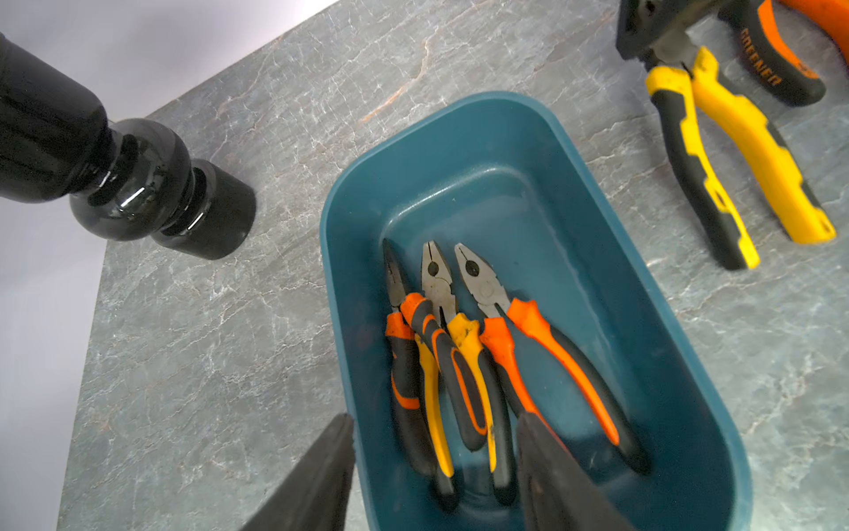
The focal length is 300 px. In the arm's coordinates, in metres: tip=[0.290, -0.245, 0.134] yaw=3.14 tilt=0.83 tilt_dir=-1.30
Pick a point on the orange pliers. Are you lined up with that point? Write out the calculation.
Orange pliers: pixel (484, 286)
Where the gripper would land, going straight down: (471, 402)
Gap right in the picture ≈ 0.009 m
Gap up in the picture ≈ 0.068 m
Picture right, in the arm's axes = (cos(yaw), sin(yaw)) = (cos(3.14), sin(3.14)) = (-1.000, 0.002)
Picture up, in the arm's axes = (-sin(yaw), cos(yaw)) = (-0.002, -1.000)
Move = gap right × picture right + gap up × picture up = 0.009 × (-1.000, 0.002) + 0.068 × (-0.002, -1.000) = (-0.009, -0.068) m
New position = tip + move = (0.290, -0.245) + (-0.009, -0.068) = (0.281, -0.313) m
Length of the move = √((-0.009)² + (-0.068)²) = 0.069 m
Lined up (within 0.02 m)? 0.069 ≥ 0.02, so no
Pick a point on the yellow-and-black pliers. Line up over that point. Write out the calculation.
Yellow-and-black pliers: pixel (688, 83)
Where the gripper would land, going straight down: (471, 402)
Gap right in the picture ≈ 0.134 m
Gap up in the picture ≈ 0.159 m
Picture right, in the arm's axes = (cos(yaw), sin(yaw)) = (cos(3.14), sin(3.14)) = (-1.000, 0.002)
Picture up, in the arm's axes = (-sin(yaw), cos(yaw)) = (-0.002, -1.000)
Move = gap right × picture right + gap up × picture up = 0.134 × (-1.000, 0.002) + 0.159 × (-0.002, -1.000) = (-0.134, -0.159) m
New position = tip + move = (0.290, -0.245) + (-0.134, -0.159) = (0.156, -0.404) m
Length of the move = √((-0.134)² + (-0.159)²) = 0.208 m
Lined up already (within 0.02 m)? 0.208 ≥ 0.02, so no
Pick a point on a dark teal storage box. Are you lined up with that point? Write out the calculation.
Dark teal storage box: pixel (484, 179)
Where the gripper would land, going straight down: (471, 402)
Gap right in the picture ≈ 0.014 m
Gap up in the picture ≈ 0.156 m
Picture right, in the arm's axes = (cos(yaw), sin(yaw)) = (cos(3.14), sin(3.14)) = (-1.000, 0.002)
Picture up, in the arm's axes = (-sin(yaw), cos(yaw)) = (-0.002, -1.000)
Move = gap right × picture right + gap up × picture up = 0.014 × (-1.000, 0.002) + 0.156 × (-0.002, -1.000) = (-0.014, -0.156) m
New position = tip + move = (0.290, -0.245) + (-0.014, -0.156) = (0.276, -0.401) m
Length of the move = √((-0.014)² + (-0.156)²) = 0.157 m
Lined up (within 0.02 m)? 0.157 ≥ 0.02, so no
